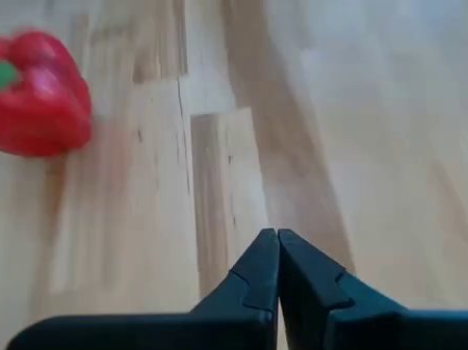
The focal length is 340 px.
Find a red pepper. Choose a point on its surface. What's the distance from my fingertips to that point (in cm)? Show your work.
Where the fingertips would meet: pixel (282, 244), depth ≈ 10.9 cm
Red pepper: pixel (18, 110), depth ≈ 17.9 cm
Ahead = object depth - fingertip depth = 17.9 - 10.9 = 7.0 cm
Right of the fingertips ≈ -13.5 cm
Down from the fingertips ≈ -5.9 cm
Distance = sqrt(ahead^2 + right^2 + down^2) = sqrt(7.0^2 + (-13.5)^2 + (-5.9)^2) = 16.3 cm
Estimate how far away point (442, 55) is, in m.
0.251
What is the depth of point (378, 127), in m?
0.227
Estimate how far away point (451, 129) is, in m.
0.223
